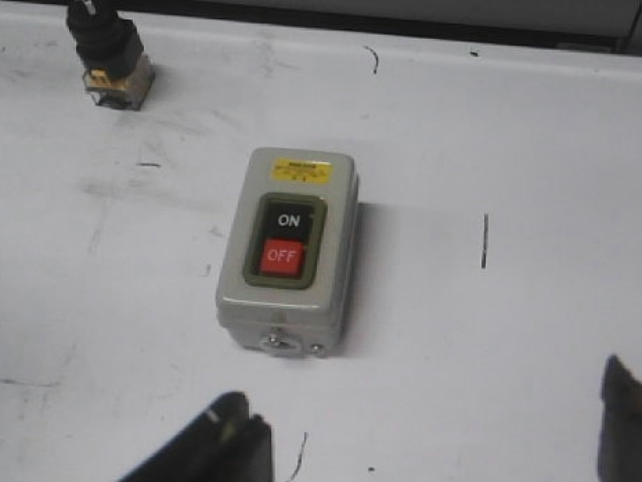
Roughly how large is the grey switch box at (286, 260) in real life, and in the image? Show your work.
Real size ≈ 10.6 cm
Edges: (272, 353), (304, 151)
Size in the image = √((304 - 272)² + (353 - 151)²) = 205 px
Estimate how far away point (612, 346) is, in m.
0.36
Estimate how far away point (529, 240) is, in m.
0.40
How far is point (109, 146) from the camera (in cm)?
42.0
